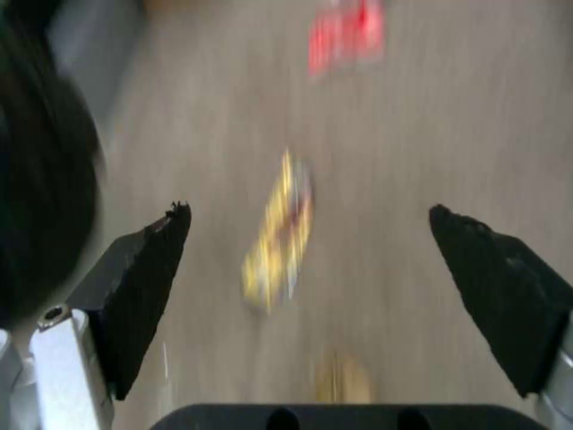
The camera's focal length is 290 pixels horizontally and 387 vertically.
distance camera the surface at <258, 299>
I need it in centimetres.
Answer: 49.2 cm.
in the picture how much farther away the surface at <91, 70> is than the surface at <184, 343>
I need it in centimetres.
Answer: 34.1 cm.
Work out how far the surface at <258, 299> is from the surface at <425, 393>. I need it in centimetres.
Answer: 26.5 cm.
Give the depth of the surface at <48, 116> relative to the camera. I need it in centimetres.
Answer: 24.1 cm.
